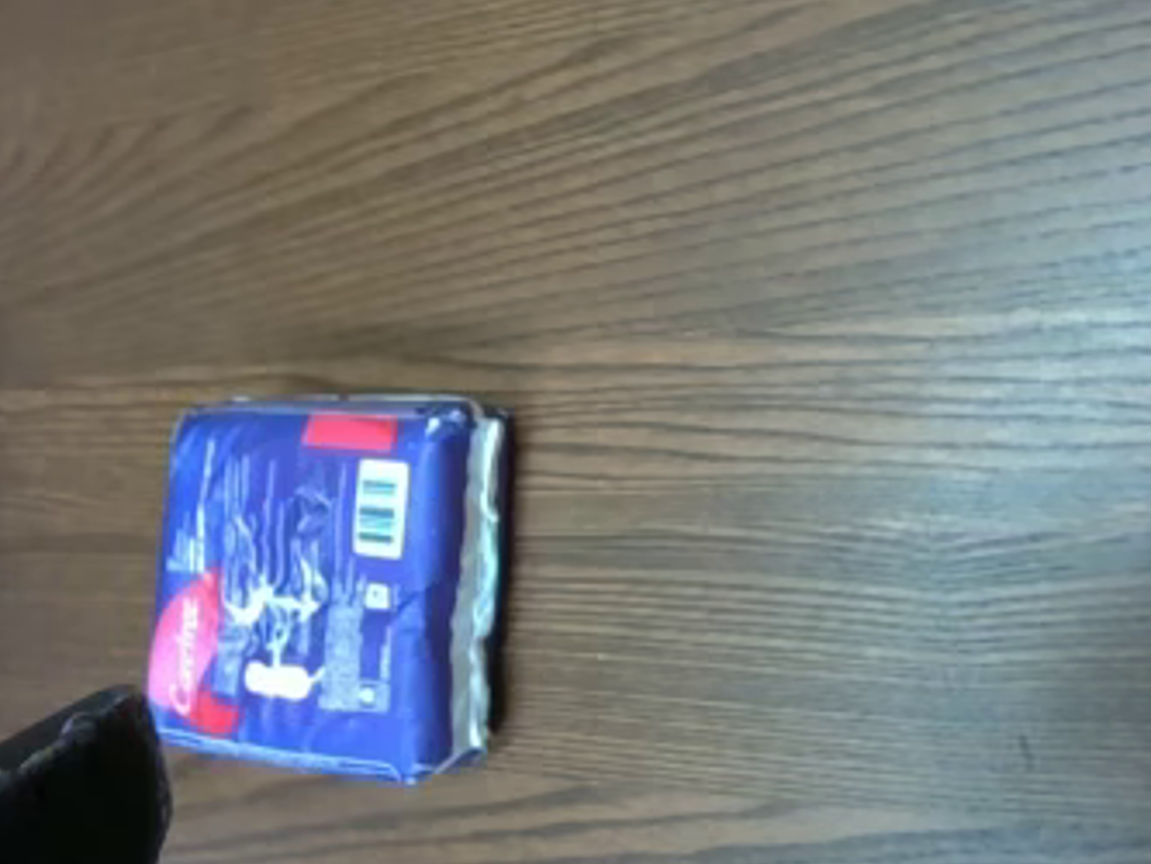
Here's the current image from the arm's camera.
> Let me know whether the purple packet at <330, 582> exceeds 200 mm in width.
no
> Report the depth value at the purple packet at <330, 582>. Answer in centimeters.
approximately 39.6 cm
